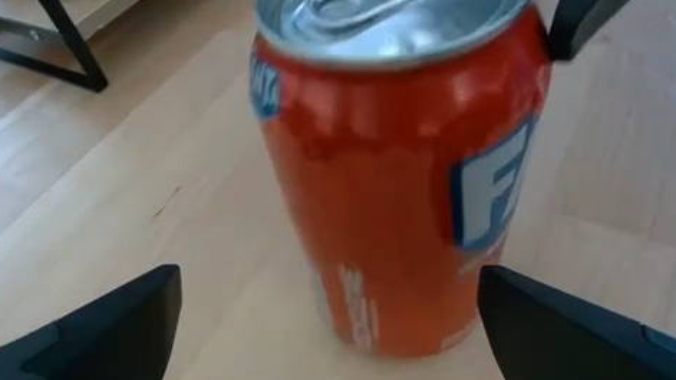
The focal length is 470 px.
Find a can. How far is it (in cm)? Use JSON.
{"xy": [402, 63], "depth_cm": 8.2}
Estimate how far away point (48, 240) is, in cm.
23.2
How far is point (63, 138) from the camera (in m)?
0.284
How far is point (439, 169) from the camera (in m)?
0.091
